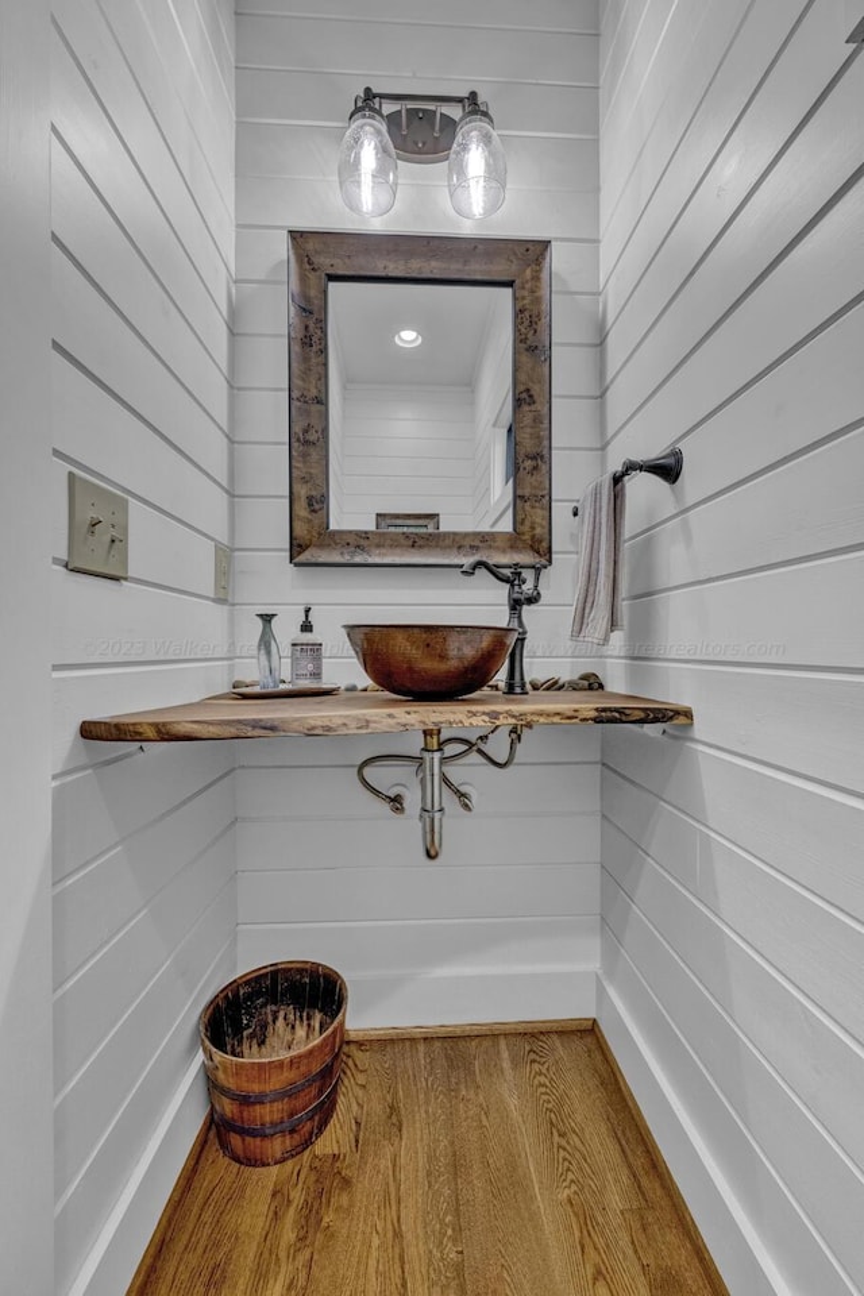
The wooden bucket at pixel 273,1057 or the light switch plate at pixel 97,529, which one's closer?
That's the light switch plate.
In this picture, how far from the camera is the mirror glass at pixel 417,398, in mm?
Roughly 1422 millimetres.
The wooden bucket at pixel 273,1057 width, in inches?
Around 9.2 inches across.
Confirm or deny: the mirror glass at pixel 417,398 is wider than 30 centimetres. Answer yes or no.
yes
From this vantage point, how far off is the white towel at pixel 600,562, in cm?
Somewhere near 121.9 centimetres.
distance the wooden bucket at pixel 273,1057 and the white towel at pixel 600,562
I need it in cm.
Approximately 102.2 centimetres.
